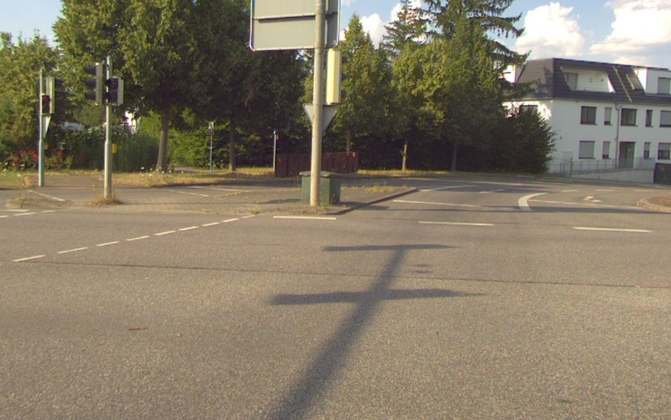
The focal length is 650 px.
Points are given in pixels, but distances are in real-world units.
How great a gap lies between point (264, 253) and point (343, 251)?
44.9 inches

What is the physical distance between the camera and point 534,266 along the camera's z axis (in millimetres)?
8638

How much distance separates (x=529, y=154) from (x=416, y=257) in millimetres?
45075

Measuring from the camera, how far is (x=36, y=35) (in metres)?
27.7

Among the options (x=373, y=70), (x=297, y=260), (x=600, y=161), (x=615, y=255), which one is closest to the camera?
(x=297, y=260)

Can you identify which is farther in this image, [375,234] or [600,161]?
[600,161]

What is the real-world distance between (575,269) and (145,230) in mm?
6279

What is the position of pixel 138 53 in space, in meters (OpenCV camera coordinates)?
(-6.23, -4.76, 19.65)

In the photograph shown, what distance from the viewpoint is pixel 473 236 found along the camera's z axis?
1112 centimetres

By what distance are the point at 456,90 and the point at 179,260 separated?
128ft

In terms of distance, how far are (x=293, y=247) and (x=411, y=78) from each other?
108ft

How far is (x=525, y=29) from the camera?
49.2 meters

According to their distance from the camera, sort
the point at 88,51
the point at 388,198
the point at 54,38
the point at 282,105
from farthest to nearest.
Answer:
1. the point at 282,105
2. the point at 54,38
3. the point at 88,51
4. the point at 388,198

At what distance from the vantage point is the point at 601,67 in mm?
61693

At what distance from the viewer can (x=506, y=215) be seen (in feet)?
47.8

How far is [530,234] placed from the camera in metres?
11.6

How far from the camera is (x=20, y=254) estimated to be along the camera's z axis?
7820 mm

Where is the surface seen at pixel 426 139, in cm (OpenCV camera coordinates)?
(603, -461, 4456)

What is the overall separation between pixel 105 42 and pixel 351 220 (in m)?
12.4

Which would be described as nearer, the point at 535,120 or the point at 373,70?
the point at 373,70

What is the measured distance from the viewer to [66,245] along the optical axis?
861 cm

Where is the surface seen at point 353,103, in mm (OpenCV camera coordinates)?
(886, -5279, 33198)

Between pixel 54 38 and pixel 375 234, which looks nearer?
pixel 375 234
